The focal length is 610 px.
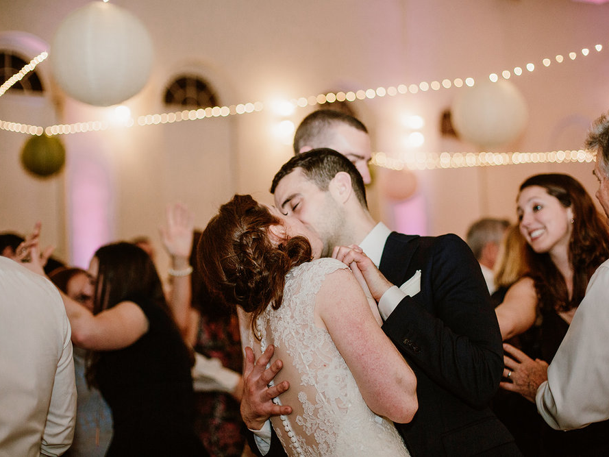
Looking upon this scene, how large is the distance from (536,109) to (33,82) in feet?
20.2

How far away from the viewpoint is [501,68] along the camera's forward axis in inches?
323

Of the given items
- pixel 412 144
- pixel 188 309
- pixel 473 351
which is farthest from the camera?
pixel 412 144

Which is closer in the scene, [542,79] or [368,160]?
[368,160]

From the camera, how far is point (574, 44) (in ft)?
26.8

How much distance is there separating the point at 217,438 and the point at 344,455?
6.79 feet

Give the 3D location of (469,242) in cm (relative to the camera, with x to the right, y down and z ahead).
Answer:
(117, 10, 433)

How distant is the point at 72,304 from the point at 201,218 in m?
3.83

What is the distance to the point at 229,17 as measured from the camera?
261 inches

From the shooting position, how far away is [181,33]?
21.2 ft

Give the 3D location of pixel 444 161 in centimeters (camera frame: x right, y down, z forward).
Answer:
(184, -88, 802)

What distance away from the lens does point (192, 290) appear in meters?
3.39

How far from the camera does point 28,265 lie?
2617 mm

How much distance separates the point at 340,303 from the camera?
1.39 metres

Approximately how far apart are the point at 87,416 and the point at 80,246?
3.37 meters

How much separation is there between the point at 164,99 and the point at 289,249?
17.7 feet

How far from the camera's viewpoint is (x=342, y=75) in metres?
7.29

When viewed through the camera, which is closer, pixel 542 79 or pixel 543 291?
pixel 543 291

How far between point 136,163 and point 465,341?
17.4 ft

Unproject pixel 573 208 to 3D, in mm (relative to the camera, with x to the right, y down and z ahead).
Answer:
(1075, -79, 2433)

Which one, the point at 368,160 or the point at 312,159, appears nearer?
the point at 312,159

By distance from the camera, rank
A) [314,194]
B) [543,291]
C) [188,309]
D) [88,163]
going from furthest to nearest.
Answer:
[88,163] → [188,309] → [543,291] → [314,194]

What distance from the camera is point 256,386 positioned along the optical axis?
157 cm
